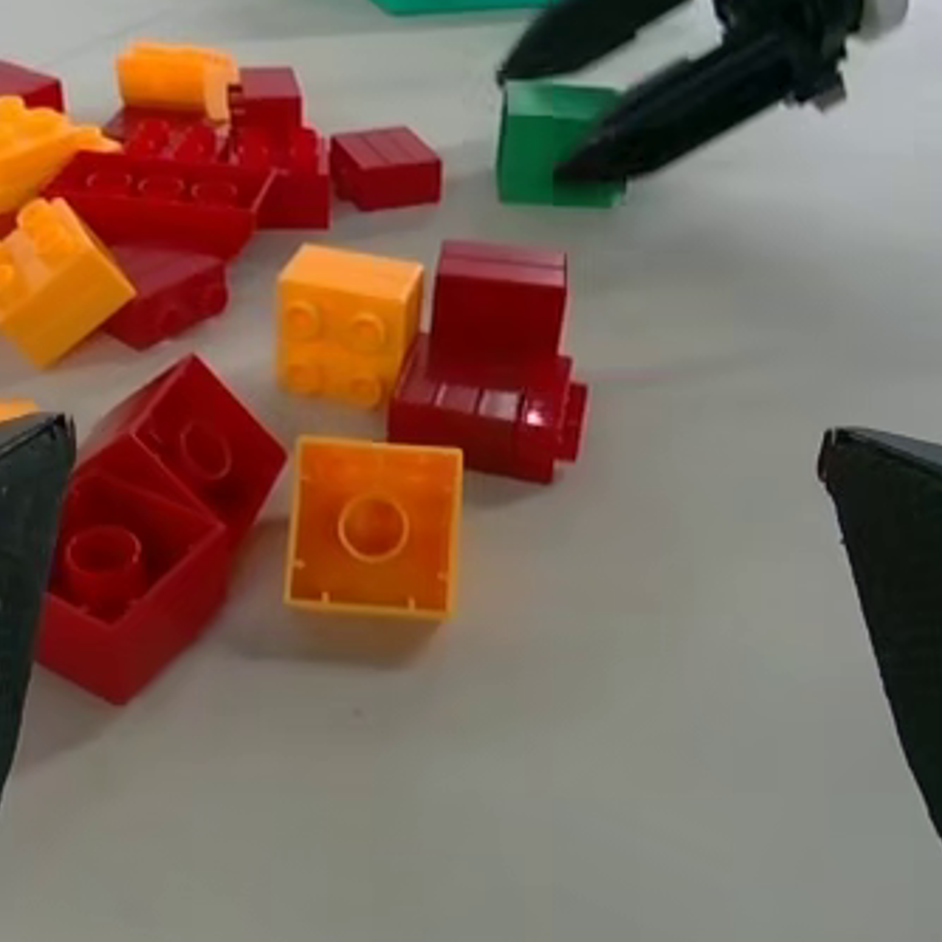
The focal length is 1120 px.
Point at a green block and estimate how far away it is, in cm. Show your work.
Pixel: (551, 117)
Endpoints: (561, 83), (561, 204)
Size in pixels = 204 - 83 = 121 px
Physical size ≈ 3.8 cm
Distance = focal length × physical size / size in pixels = 1120 × 3.8 / 121 = 35.2 cm
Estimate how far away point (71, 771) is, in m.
0.176
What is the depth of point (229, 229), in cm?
29.6
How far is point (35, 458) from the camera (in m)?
0.092
